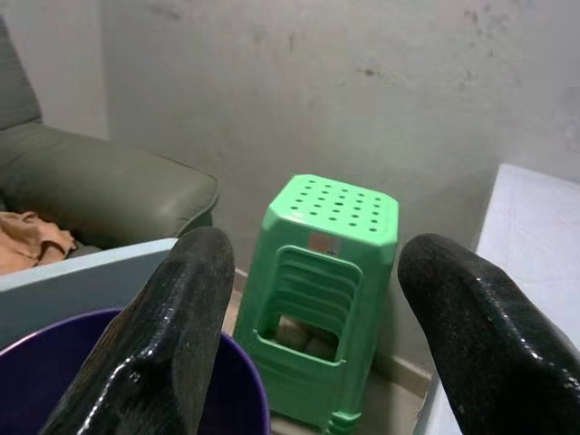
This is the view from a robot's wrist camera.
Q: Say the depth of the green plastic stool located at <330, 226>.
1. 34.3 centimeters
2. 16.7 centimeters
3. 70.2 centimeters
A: 3
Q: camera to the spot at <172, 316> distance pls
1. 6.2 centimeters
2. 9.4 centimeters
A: 1
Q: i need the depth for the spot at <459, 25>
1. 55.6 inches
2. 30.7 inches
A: 2
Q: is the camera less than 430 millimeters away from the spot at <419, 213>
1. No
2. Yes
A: 1
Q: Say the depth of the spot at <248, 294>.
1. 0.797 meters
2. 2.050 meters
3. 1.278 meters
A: 1
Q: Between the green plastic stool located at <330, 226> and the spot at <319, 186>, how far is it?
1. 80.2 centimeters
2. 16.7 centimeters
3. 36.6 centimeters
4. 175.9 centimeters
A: 2
